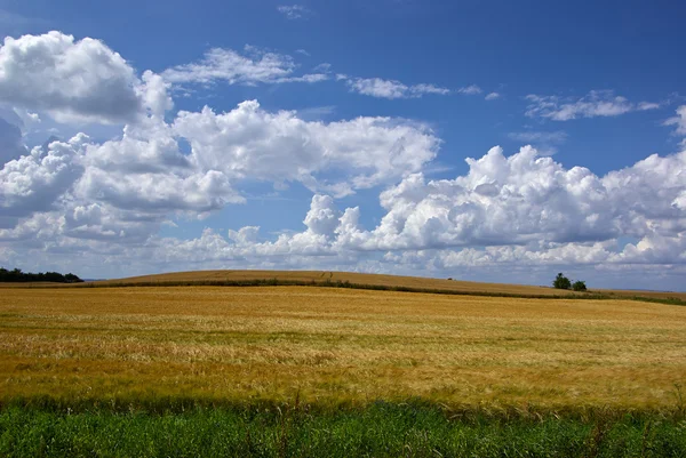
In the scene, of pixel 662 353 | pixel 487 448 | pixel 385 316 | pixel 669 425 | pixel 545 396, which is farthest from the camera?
pixel 385 316

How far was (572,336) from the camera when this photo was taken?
26.5 m

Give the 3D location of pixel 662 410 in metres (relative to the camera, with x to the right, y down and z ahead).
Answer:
(7.42, 4.22, 11.50)

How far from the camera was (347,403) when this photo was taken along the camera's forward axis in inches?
428

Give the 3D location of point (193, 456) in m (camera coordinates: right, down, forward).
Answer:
(-2.25, 3.43, 7.48)

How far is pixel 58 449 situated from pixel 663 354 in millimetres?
22098

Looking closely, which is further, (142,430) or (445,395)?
(445,395)

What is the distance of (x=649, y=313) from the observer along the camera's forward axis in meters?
47.4

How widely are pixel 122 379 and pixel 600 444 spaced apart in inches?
406

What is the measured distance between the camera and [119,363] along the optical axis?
46.7 feet

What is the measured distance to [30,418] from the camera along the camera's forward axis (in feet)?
29.5

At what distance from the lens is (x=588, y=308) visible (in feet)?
170

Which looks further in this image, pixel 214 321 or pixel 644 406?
pixel 214 321

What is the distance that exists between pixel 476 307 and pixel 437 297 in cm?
1428

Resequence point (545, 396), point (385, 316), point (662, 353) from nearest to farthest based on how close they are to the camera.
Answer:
point (545, 396)
point (662, 353)
point (385, 316)

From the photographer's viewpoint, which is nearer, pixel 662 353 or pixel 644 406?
pixel 644 406

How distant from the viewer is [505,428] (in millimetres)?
9891

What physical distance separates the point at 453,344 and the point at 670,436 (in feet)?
41.5

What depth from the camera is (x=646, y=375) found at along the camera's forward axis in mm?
14695

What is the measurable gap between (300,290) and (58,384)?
4871 cm

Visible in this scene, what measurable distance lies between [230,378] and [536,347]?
14.5 metres

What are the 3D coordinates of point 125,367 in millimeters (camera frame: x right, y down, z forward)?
(-6033, 3832, 13719)

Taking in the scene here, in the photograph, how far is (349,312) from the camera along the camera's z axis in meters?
35.8
